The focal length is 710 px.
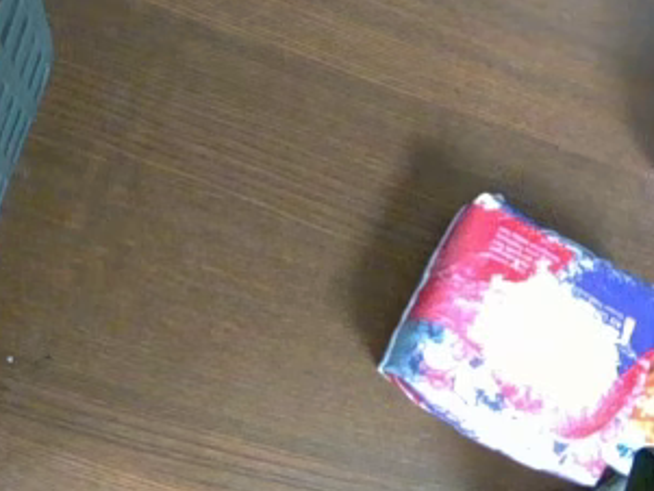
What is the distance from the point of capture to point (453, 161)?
18.50 inches

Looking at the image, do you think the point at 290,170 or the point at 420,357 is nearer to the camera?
the point at 420,357

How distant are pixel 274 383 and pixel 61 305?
0.14 meters

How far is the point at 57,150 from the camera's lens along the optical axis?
432 mm

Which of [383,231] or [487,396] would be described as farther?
[383,231]

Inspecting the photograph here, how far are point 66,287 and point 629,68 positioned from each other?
402mm

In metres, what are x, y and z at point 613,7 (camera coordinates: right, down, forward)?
(0.197, -0.164, 0.498)

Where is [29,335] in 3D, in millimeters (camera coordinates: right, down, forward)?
(-181, 55, 418)

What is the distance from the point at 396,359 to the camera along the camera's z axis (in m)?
0.41

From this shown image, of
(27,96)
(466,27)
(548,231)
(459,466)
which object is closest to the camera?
(27,96)

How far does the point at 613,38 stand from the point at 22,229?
41.3 centimetres

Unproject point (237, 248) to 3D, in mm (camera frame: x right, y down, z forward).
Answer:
(-57, 2, 443)

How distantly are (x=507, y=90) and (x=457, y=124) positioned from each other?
43 millimetres

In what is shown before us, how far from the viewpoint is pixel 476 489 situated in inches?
17.72

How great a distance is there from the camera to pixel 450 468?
449mm

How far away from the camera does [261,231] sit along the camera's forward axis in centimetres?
44.6

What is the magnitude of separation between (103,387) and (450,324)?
0.691 ft

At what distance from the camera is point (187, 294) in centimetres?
43.5

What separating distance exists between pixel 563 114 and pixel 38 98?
0.34m

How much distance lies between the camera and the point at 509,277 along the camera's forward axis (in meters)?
0.40

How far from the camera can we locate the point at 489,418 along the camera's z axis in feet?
1.31

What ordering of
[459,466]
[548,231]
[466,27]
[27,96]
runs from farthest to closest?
[466,27] > [459,466] > [548,231] > [27,96]

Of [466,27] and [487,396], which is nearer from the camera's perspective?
[487,396]
